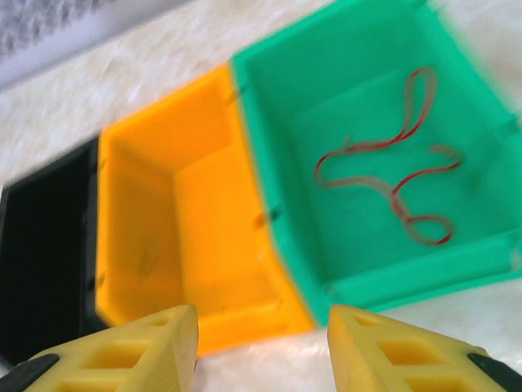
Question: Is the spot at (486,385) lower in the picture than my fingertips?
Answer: Yes.

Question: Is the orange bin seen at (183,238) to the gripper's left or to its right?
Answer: Left.

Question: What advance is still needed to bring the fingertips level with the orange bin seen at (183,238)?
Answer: 0.170 m.

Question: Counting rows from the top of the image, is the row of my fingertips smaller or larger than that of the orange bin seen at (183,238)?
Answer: Larger.

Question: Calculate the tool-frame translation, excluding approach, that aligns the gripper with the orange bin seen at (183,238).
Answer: Left by 0.068 m; down by 0.081 m.

